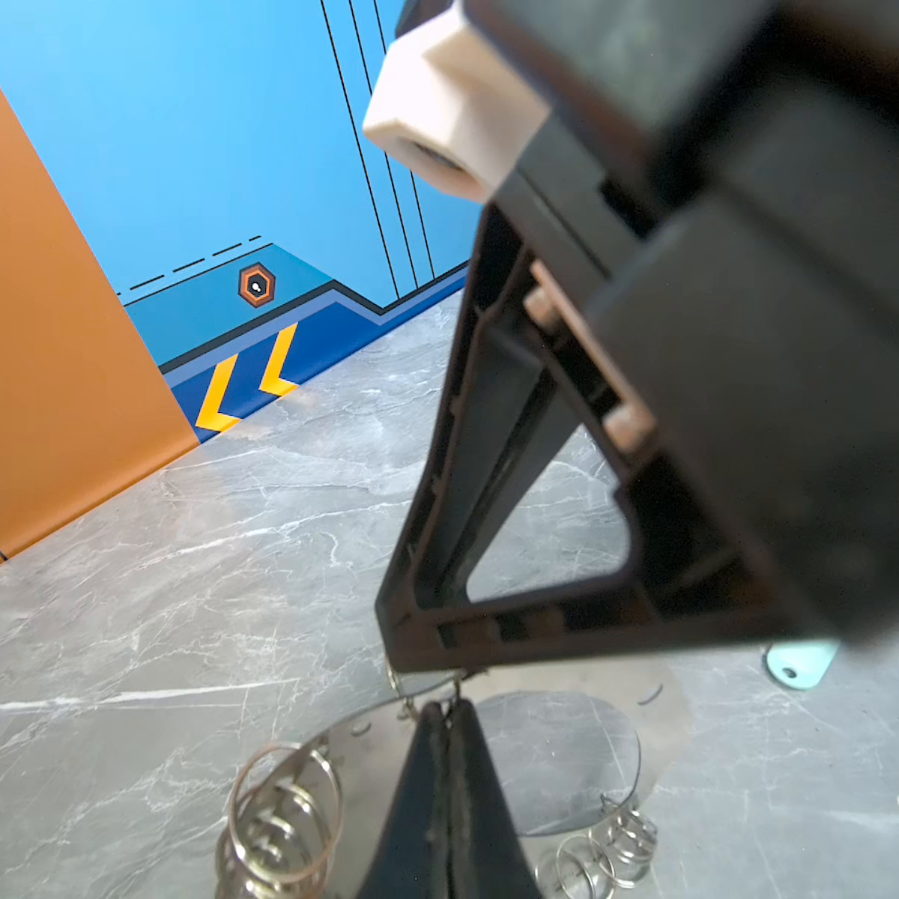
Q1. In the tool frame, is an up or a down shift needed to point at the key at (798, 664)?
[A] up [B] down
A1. [B]

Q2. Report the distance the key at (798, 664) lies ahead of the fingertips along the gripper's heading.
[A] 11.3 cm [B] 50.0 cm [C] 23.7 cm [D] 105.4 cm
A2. [A]

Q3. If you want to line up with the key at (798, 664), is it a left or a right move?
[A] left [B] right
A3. [B]

